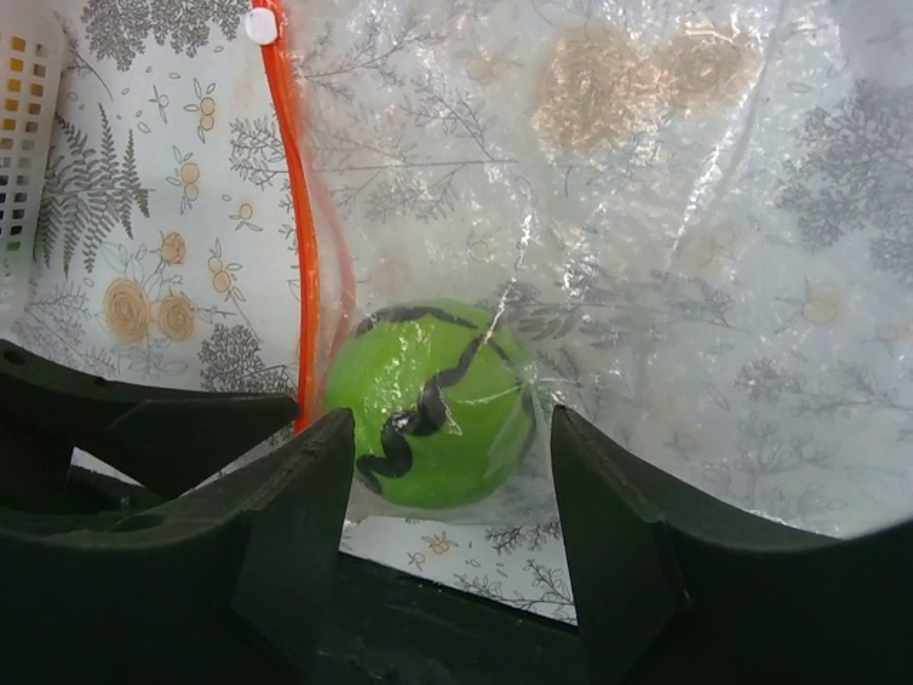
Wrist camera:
**What is the remaining forward travel for the fingers to reach the green ball?
A) 3 centimetres B) 2 centimetres**
A

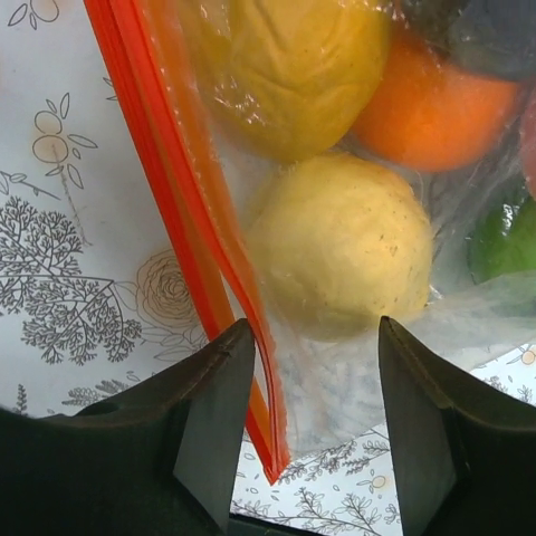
**What is the remaining forward travel for the fingers to reach the bag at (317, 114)? Answer in cm. A rough figure will do.**
4 centimetres.

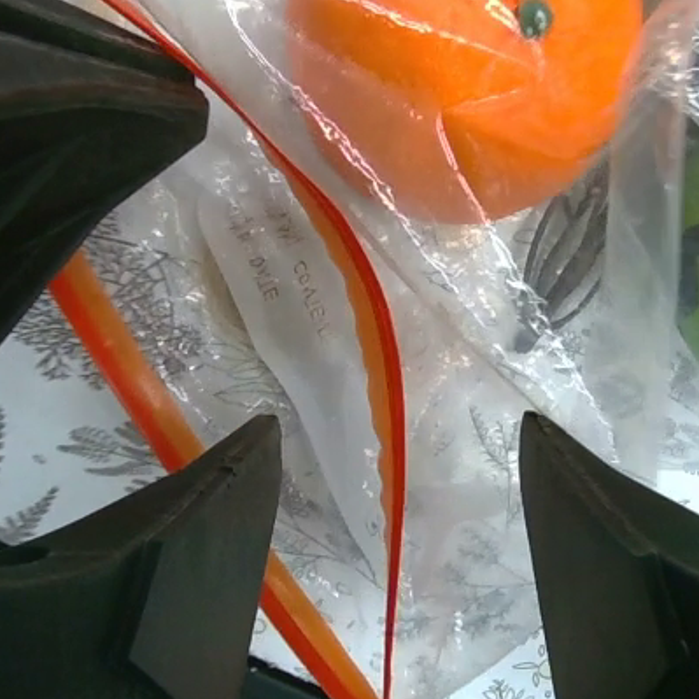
**What is the remaining forward travel for the fingers to reach the orange fruit at (461, 46)?
A) 13 centimetres B) 8 centimetres C) 4 centimetres D) 6 centimetres**
C

